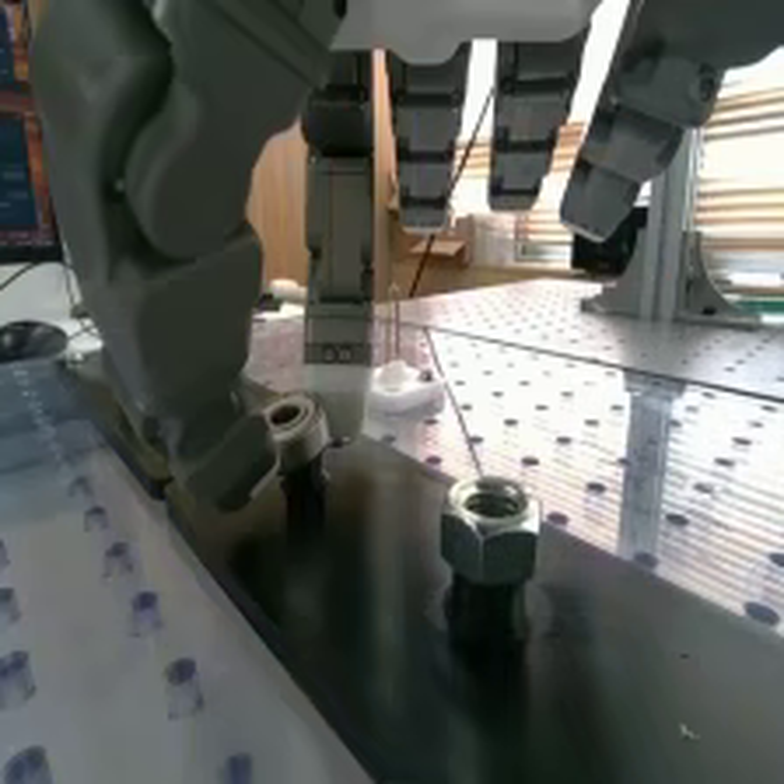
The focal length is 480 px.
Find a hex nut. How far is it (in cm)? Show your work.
Pixel: (488, 523)
Edges: (491, 477), (491, 582)
Apparent size = 582 − 477 = 105 px
Physical size ≈ 2.0 cm
Depth = focal length × physical size / apparent size = 480 × 2.0 / 105 = 9.1 cm
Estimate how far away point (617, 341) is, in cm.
35.4
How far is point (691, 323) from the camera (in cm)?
41.0
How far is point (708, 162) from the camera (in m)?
2.08
